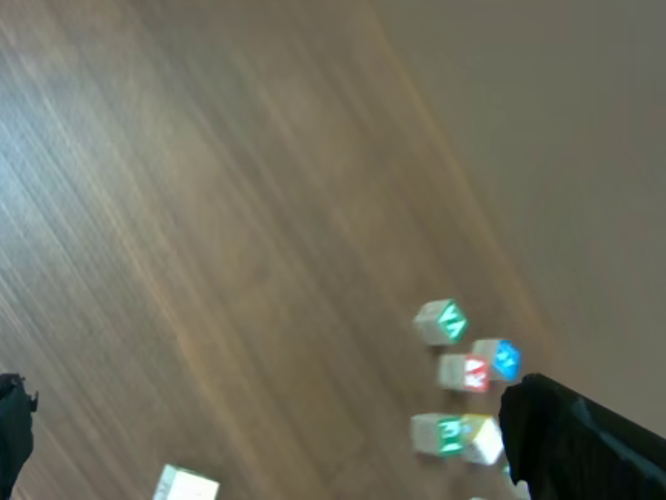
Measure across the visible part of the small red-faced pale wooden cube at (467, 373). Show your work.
True size ≈ 4.3 cm
Edge pixels: (439, 373), (488, 373)
Size in pixels = 488 - 439 = 49 px
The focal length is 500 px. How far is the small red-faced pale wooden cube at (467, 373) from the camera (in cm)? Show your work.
Depth = focal length × true size / size in pixels = 500 × 4.3 / 49 = 43.9 cm
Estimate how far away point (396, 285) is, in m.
0.47
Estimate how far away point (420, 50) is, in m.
0.53
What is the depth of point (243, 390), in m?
0.38
